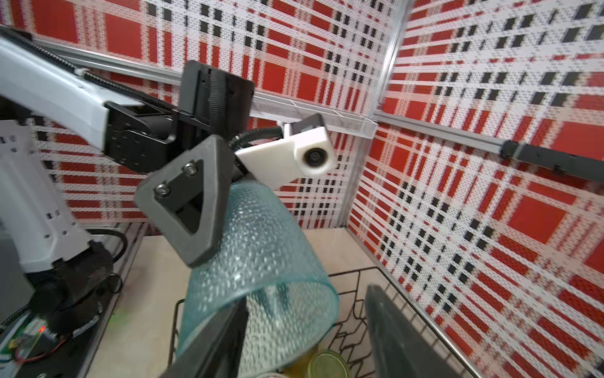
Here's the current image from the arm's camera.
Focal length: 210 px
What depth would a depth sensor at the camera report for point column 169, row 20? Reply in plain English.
Point column 169, row 20 is at a depth of 511 millimetres.

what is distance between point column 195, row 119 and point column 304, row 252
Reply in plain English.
distance from point column 195, row 119 to point column 304, row 252 is roughly 186 millimetres

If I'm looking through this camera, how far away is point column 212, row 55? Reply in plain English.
Point column 212, row 55 lies at roughly 571 millimetres from the camera.

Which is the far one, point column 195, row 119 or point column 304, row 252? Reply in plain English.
Between point column 195, row 119 and point column 304, row 252, the one lying at greater depth is point column 195, row 119.

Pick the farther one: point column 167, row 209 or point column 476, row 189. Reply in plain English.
Measured from the camera, the farther of point column 167, row 209 and point column 476, row 189 is point column 476, row 189.

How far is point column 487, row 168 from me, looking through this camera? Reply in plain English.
In camera coordinates, point column 487, row 168 has a depth of 501 millimetres.

